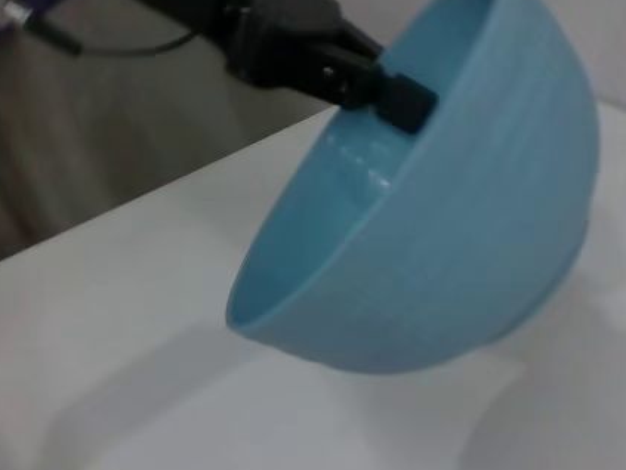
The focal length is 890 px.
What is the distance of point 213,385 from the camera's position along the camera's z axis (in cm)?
49.3

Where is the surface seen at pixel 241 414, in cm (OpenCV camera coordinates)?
(-3.7, 9.3, 46.5)

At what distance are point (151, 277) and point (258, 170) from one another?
0.458 feet

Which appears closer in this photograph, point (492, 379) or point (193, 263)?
point (492, 379)

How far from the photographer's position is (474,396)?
0.422 m

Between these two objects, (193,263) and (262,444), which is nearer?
(262,444)

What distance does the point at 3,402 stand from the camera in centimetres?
54.1

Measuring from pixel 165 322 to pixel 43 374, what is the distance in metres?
0.077

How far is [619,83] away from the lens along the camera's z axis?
2.020 ft

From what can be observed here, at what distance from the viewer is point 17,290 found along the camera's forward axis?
66.0 cm

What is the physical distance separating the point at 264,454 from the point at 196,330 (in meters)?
0.130

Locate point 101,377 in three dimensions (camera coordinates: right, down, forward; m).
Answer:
(-0.124, 0.084, 0.533)

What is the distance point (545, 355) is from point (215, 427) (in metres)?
0.171

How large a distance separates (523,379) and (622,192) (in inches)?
6.56

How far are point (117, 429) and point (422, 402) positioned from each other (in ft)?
0.553

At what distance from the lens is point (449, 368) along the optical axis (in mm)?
443

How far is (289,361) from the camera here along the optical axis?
0.490 metres

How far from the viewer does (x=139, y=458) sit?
46.0 centimetres

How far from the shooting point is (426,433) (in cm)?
41.1

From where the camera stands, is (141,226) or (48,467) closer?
(48,467)

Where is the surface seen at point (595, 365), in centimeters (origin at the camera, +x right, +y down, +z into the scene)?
(13.2, 6.1, 41.5)
